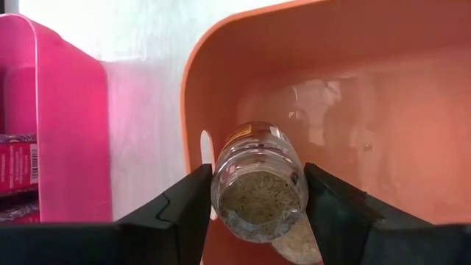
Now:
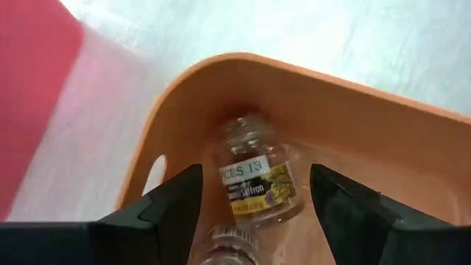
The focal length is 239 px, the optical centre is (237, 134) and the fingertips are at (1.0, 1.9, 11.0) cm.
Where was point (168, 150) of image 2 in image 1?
[206, 124]
